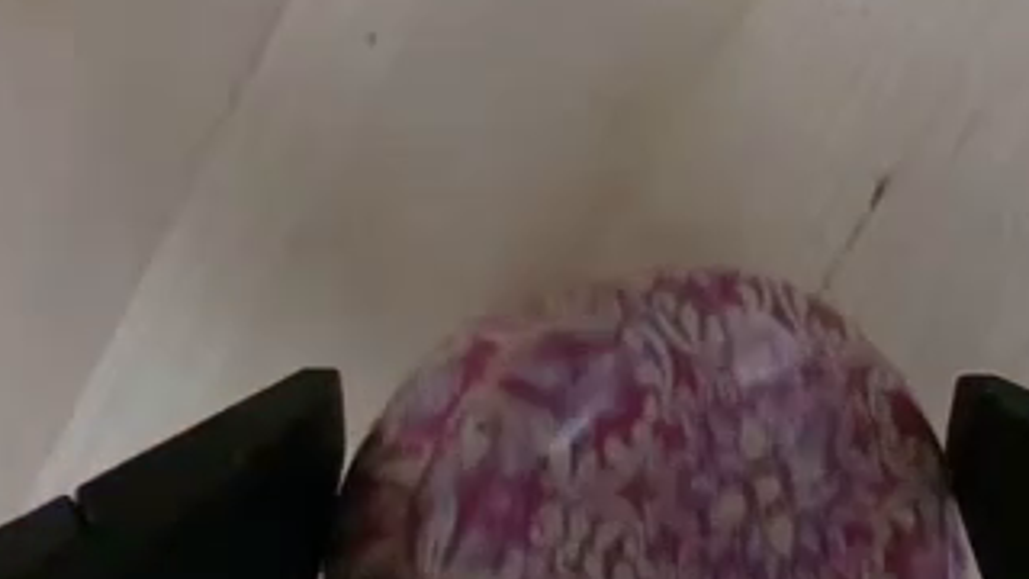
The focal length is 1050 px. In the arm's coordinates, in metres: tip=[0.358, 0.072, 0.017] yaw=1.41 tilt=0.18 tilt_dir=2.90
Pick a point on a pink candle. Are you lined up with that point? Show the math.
Pink candle: at (641, 532)
Where the gripper would land: (643, 417)
Offset right in the image ≈ -0.002 m
Offset up in the image ≈ -0.006 m
Image right, in the arm's axes = (cos(yaw), sin(yaw)) = (cos(1.41), sin(1.41)) = (0.160, 0.987)
Image up, in the arm's axes = (-sin(yaw), cos(yaw)) = (-0.987, 0.160)
Move = offset right × image right + offset up × image up = -0.002 × (0.160, 0.987) + (-0.006) × (-0.987, 0.160) = (0.006, -0.003) m
New position = tip + move = (0.358, 0.072) + (0.006, -0.003) = (0.364, 0.069) m
Distance to move = √(0.006² + (-0.003)²) = 0.007 m
Lined up (within 0.02 m)? 0.007 < 0.02, so yes
